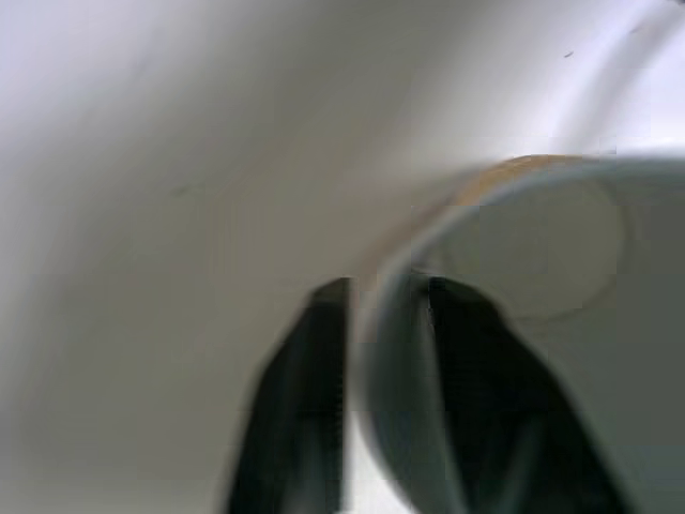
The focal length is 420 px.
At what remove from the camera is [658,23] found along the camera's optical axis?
137mm

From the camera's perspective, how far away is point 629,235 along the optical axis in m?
0.128

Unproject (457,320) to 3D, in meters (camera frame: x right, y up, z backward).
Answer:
(0.021, -0.011, -0.078)

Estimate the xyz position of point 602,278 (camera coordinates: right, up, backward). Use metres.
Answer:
(0.077, -0.006, -0.125)

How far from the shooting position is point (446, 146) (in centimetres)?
14.0

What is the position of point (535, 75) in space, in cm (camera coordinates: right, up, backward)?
(6.5, 6.2, -14.0)

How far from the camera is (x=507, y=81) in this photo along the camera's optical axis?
0.140m

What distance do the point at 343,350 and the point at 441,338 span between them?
18mm

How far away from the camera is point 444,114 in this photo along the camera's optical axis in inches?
5.52

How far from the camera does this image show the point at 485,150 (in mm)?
140

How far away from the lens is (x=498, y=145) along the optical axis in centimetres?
14.0

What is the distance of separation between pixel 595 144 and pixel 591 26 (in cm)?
3.9

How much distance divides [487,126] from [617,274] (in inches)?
2.42

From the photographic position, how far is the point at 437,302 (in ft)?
0.273

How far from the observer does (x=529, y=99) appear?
0.463 ft
